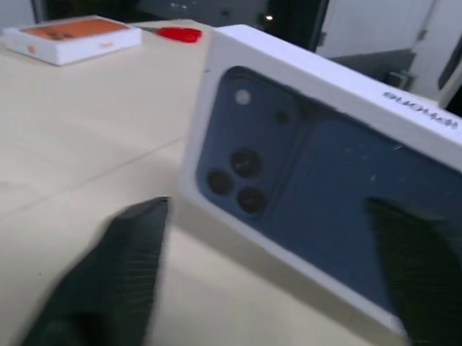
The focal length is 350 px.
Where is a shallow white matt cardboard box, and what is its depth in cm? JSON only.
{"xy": [60, 42], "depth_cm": 45.4}
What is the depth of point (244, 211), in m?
0.18
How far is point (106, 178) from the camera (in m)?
0.28
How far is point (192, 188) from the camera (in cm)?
19.9
